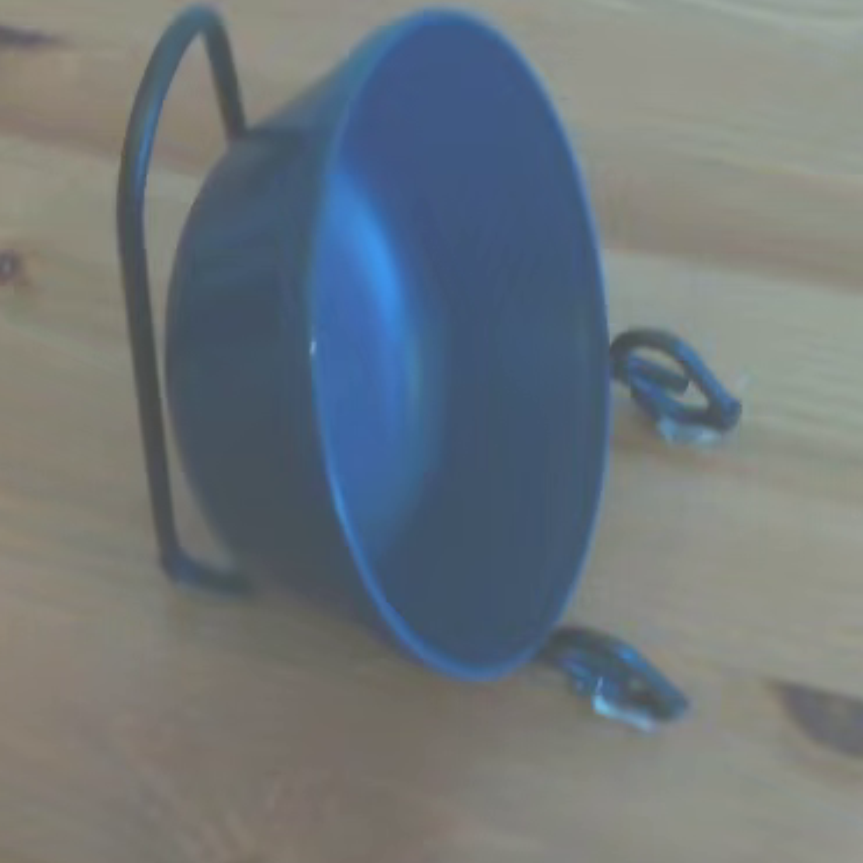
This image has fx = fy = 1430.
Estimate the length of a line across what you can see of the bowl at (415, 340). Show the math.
Physical span ≈ 12.1 cm
Edge pixels: (369, 622), (476, 19)
Span in pixels = √((476 - 369)² + (622 - 19)²) = 612 px
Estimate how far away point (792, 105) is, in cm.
39.7
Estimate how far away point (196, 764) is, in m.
0.322
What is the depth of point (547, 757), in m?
0.319
